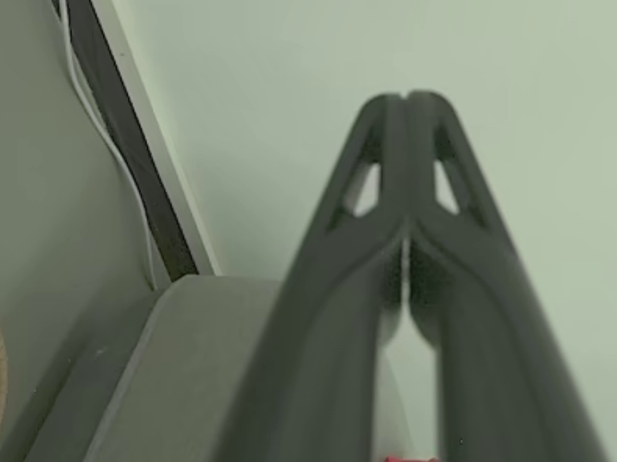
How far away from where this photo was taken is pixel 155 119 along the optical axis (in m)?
0.817

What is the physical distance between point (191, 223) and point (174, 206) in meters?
0.036

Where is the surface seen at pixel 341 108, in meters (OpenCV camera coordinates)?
(0.033, -0.122, 0.758)

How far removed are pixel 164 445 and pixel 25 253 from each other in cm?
22.9

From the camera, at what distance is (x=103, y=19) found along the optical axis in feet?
2.385

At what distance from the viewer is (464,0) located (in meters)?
0.635

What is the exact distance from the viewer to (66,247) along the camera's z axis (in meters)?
0.789

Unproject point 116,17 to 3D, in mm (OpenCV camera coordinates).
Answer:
(-186, -205, 729)

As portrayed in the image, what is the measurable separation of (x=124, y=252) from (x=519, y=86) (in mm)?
476

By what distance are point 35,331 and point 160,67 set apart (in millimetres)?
274

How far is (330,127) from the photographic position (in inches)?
30.82

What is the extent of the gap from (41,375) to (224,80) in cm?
32.4

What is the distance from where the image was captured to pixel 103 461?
0.644m

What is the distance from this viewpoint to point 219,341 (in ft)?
2.297

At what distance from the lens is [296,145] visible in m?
0.812

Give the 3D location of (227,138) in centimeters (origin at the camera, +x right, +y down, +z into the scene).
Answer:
(-8.7, -10.0, 82.5)

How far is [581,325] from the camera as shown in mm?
913
